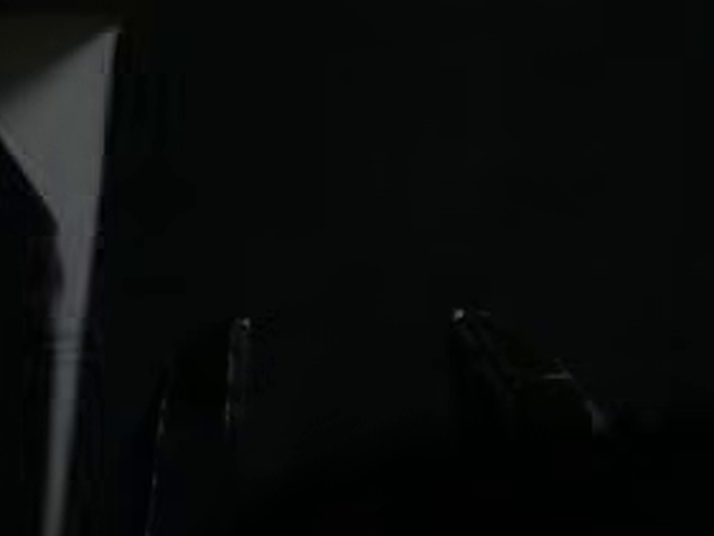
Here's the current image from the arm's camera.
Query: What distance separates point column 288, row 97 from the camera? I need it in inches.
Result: Approx. 32.5 inches.
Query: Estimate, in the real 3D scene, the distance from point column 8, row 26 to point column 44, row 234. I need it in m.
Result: Approx. 0.226 meters.
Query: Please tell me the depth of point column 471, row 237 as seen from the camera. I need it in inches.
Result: Approx. 31.1 inches.
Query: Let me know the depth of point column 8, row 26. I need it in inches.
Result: Approx. 33.2 inches.
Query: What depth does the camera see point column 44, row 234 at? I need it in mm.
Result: Approx. 725 millimeters.
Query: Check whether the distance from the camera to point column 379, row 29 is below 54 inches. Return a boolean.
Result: True
